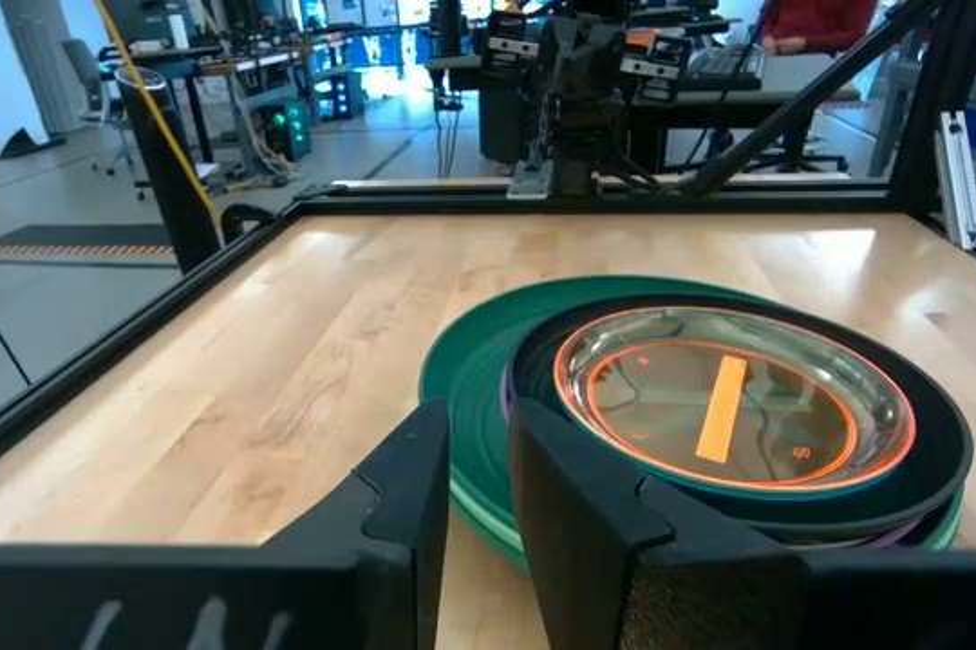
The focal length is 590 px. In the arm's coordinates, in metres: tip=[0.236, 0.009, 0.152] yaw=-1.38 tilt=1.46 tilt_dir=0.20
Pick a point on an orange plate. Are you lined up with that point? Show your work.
Orange plate: pixel (714, 401)
Going straight down, the gripper lands: below the image
Error right in the image ≈ 0.125 m
Error up in the image ≈ 0.152 m
Image right, in the arm's axes = (cos(yaw), sin(yaw)) = (cos(-1.38), sin(-1.38)) = (0.190, -0.982)
Image up, in the arm's axes = (-sin(yaw), cos(yaw)) = (0.982, 0.190)
Move = error right × image right + error up × image up = 0.125 × (0.190, -0.982) + 0.152 × (0.982, 0.190) = (0.173, -0.094) m
Goal = tip + move = (0.236, 0.009) + (0.173, -0.094) = (0.409, -0.085) m
Length of the move = √(0.173² + (-0.094)²) = 0.197 m
Lined up (within 0.02 m)? 0.197 ≥ 0.02, so no
